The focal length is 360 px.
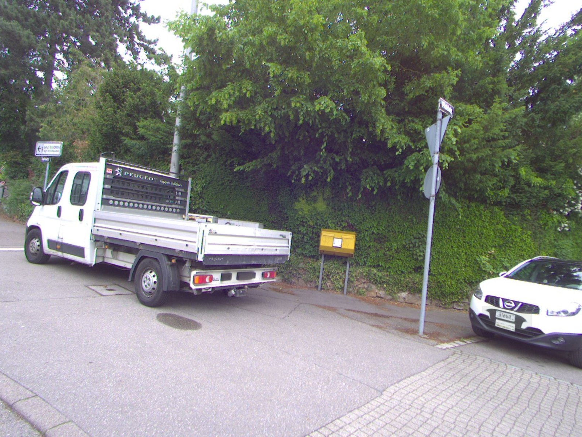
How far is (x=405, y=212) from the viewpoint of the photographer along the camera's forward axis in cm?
883

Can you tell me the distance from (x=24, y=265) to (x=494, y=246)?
10680mm

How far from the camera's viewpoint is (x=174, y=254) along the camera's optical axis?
5.19m

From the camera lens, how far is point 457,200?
874 centimetres

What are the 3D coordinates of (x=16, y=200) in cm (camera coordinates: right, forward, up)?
(-1193, 1606, 72)

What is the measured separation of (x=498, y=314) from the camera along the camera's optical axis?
222 inches

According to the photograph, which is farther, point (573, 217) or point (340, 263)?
point (573, 217)

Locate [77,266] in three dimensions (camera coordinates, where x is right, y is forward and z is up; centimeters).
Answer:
(-463, 793, -101)

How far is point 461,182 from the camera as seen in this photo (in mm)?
8322

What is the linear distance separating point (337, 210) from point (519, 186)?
4535mm

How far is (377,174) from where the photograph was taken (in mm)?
8161

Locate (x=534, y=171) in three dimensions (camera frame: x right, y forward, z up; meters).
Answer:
(6.33, 9.13, 1.17)

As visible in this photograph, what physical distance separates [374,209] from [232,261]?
184 inches

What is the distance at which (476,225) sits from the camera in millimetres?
8744

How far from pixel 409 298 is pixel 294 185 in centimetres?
399

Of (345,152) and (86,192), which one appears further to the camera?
(345,152)

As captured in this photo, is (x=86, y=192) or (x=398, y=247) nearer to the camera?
(x=86, y=192)

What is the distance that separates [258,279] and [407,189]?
472 centimetres

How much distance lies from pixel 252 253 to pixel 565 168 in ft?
28.3

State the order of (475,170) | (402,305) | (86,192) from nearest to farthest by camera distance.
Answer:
1. (86,192)
2. (475,170)
3. (402,305)

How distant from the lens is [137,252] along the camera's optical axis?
6.25 metres

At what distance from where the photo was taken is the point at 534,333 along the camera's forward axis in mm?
5351

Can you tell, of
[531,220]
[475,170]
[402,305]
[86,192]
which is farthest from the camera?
[531,220]
